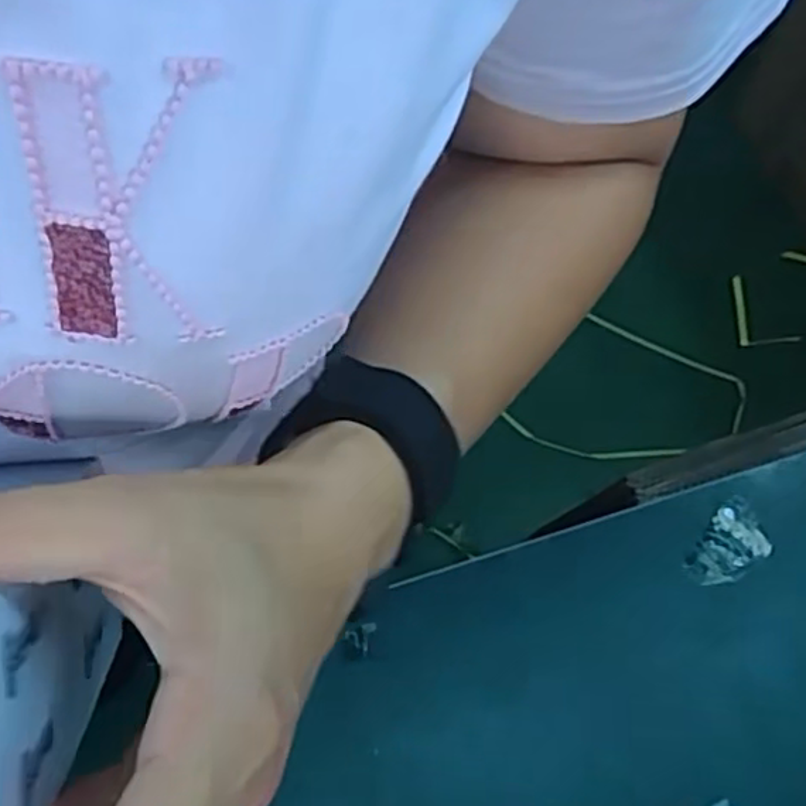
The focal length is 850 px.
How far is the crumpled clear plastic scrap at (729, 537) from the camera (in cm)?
61.4
